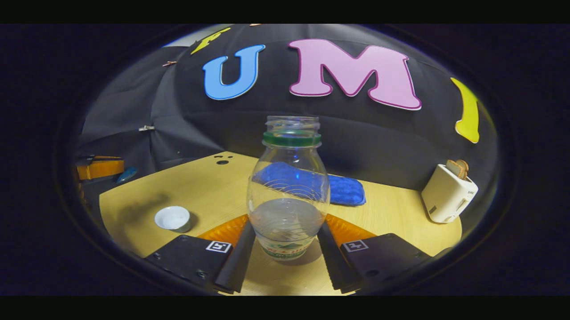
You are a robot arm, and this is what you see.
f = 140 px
camera range to the spot at pixel (200, 136)	52.5 cm
estimated depth of the spot at pixel (344, 187)	34.5 cm
camera depth of the spot at pixel (202, 140)	54.0 cm
depth order the spot at pixel (337, 189) vs the spot at pixel (294, 152) - farther	the spot at pixel (337, 189)
d(the spot at pixel (360, 111), the spot at pixel (344, 187))	25.1 cm
the spot at pixel (360, 111) depth estimate	29.6 cm
estimated depth of the spot at pixel (352, 205)	31.0 cm
straight-line distance the spot at pixel (200, 136) to the spot at pixel (294, 152)	62.9 cm
